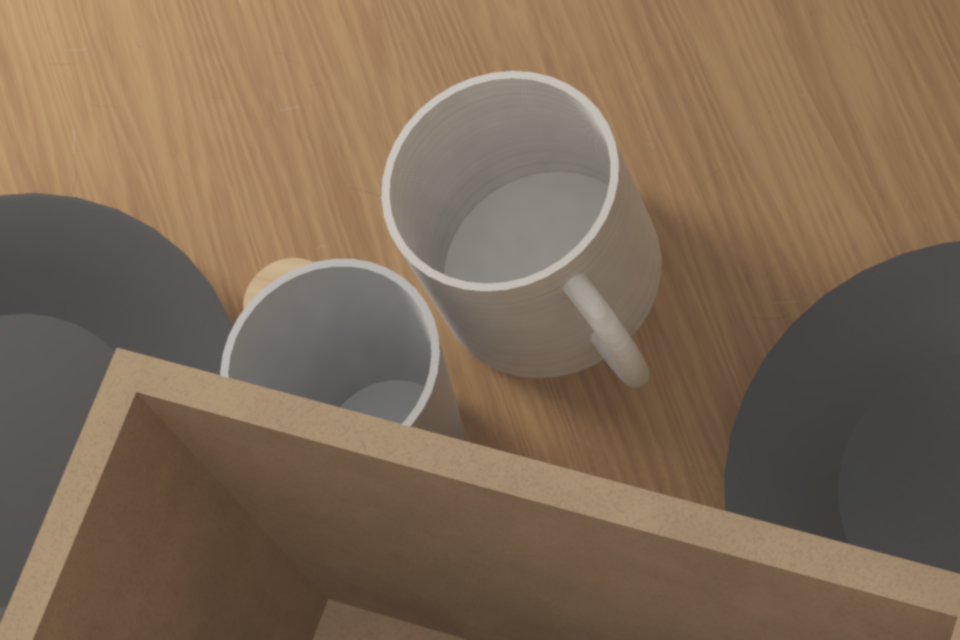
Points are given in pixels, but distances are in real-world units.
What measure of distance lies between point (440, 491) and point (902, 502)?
241 mm

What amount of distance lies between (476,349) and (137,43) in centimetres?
22.7

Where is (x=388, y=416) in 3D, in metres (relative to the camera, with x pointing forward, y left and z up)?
(1.170, 0.036, -0.038)

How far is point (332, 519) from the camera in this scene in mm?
1021

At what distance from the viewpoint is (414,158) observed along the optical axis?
3.728 ft

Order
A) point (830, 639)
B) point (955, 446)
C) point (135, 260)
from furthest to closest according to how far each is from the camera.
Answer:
point (135, 260) > point (955, 446) > point (830, 639)

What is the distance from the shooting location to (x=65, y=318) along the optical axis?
1.22m

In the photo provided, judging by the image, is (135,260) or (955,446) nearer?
(955,446)

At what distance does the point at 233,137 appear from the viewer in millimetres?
1244

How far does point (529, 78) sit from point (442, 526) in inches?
8.58

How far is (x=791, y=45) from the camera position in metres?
1.20

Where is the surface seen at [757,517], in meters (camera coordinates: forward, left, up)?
(1.105, -0.104, -0.074)

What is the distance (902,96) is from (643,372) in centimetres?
16.9

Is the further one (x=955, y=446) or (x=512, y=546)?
(x=955, y=446)

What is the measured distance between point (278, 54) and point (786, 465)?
0.30 m

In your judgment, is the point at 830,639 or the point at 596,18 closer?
the point at 830,639

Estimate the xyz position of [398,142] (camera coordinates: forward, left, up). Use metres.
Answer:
(1.123, 0.031, 0.067)

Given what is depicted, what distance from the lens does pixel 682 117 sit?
1195 mm

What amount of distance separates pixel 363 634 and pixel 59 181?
254 millimetres

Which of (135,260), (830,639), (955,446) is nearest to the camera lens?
(830,639)

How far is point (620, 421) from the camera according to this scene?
1149mm

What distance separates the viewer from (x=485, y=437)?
45.69 inches

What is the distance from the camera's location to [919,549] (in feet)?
3.59
